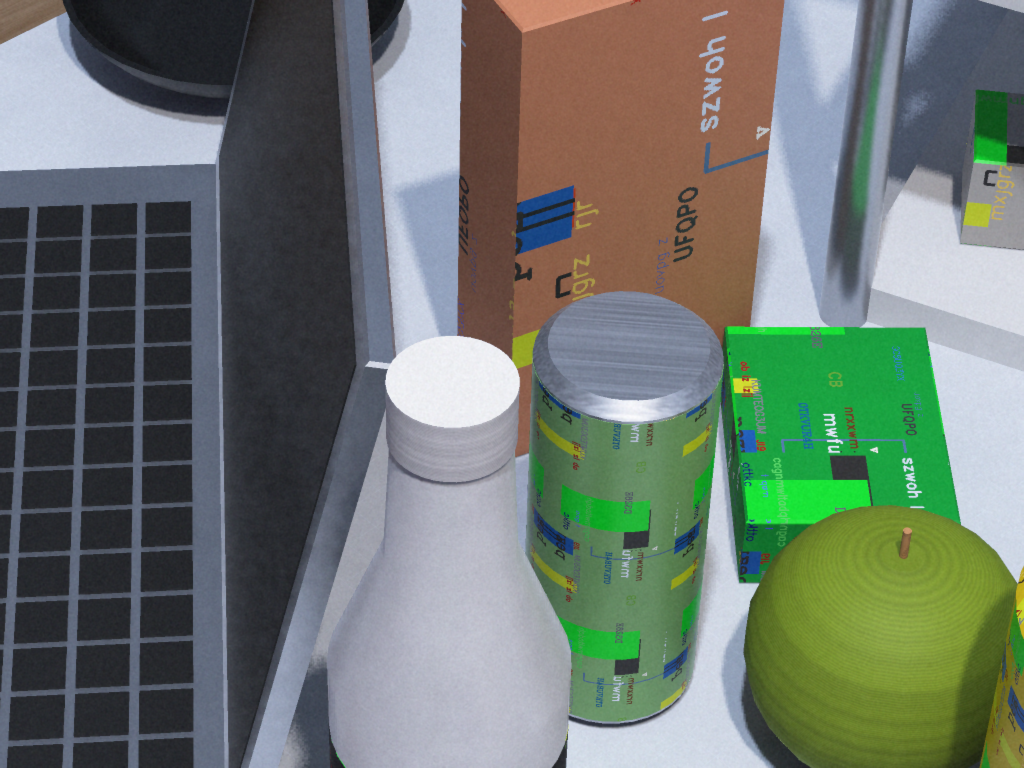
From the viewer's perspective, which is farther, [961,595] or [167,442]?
[167,442]

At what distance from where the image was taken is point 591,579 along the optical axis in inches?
32.72

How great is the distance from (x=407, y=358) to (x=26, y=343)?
0.353m

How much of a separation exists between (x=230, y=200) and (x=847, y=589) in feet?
0.931

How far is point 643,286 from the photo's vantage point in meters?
0.936

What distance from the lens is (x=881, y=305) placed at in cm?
100.6

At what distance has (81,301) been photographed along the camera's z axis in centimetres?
99.4

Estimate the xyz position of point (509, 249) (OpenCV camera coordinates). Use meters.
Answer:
(-0.001, -0.042, 0.901)

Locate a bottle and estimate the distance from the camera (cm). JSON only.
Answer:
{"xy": [450, 587], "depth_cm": 67.2}

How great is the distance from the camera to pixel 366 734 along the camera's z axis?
0.698 meters

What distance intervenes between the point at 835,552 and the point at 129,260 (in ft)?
0.990

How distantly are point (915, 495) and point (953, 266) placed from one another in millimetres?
129

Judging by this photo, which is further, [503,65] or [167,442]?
[167,442]

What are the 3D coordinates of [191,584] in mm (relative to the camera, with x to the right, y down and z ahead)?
(-99, 62, 898)

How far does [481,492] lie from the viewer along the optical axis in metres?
0.655

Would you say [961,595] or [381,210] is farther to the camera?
[961,595]

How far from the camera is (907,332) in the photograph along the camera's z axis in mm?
967

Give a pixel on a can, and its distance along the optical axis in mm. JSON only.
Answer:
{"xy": [623, 493], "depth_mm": 805}

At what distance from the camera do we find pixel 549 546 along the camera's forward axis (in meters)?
0.833
